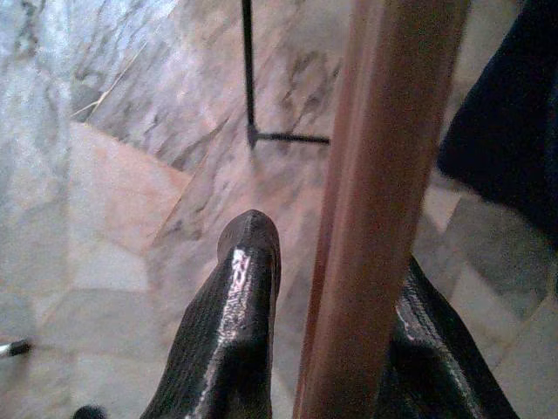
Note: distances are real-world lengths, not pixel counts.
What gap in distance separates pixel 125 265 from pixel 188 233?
0.143m

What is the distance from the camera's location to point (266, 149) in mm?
807

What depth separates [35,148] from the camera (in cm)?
81.3

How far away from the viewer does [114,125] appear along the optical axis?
82.9 centimetres

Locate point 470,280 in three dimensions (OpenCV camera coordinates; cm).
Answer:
(39.9, 15.6, 73.7)

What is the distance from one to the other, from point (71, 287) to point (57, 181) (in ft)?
0.795

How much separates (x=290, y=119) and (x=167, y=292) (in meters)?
0.468

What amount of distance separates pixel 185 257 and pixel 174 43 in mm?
547

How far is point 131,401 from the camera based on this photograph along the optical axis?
66.3 centimetres

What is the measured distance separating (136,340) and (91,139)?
46.3cm

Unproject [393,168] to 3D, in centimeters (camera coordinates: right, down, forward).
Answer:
(1.5, -0.5, 4.5)

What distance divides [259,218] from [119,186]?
0.772 m

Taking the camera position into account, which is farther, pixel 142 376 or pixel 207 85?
pixel 207 85

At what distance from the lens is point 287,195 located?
2.540 feet

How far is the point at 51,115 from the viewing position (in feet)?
2.745

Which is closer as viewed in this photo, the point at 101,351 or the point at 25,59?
the point at 101,351

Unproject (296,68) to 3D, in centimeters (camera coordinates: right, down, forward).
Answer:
(4.2, -33.6, 86.9)

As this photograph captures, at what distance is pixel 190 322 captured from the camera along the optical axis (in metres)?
0.063

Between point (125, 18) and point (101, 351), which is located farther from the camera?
point (125, 18)

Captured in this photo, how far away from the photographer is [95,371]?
679mm

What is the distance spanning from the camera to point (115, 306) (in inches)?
28.02
